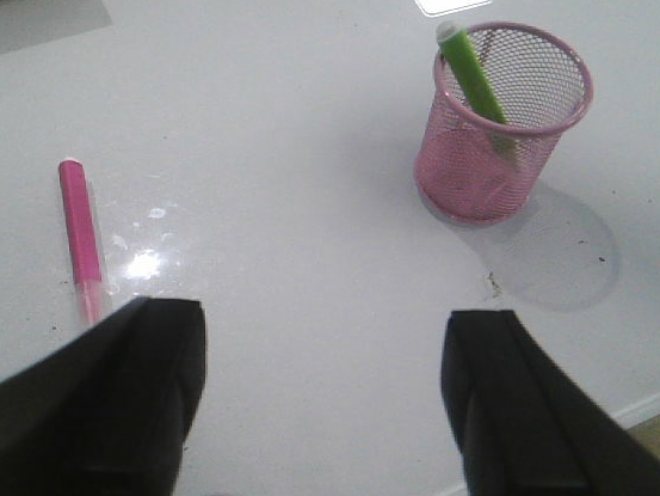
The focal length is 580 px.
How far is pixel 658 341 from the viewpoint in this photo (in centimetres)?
35.9

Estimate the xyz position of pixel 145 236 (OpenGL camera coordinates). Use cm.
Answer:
(-12.1, 0.8, -38.4)

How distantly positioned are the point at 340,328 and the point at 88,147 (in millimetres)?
223

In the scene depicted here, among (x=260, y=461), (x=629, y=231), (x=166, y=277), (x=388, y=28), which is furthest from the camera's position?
(x=388, y=28)

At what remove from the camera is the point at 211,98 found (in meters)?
0.444

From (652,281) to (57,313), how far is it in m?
0.369

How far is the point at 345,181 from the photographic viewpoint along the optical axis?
409 mm

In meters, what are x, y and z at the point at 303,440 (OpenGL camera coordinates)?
(-0.014, -0.104, -0.326)

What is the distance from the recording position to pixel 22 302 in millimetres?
360

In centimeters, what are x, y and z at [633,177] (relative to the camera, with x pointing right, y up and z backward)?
(21.6, 5.0, -41.6)

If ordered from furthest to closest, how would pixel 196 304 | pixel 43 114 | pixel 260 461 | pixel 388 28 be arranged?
pixel 388 28, pixel 43 114, pixel 260 461, pixel 196 304

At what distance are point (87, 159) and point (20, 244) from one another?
0.074 meters

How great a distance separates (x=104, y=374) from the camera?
9.0 cm

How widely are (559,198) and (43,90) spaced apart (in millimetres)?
388

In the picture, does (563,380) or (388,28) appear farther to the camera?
(388,28)

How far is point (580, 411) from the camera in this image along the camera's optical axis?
8.5 cm

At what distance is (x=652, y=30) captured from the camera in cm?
49.4

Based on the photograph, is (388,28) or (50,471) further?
(388,28)

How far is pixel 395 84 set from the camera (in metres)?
0.455

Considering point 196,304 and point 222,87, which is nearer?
point 196,304

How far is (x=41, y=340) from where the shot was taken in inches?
13.74

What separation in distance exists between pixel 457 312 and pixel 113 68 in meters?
0.424

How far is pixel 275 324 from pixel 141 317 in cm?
25.1
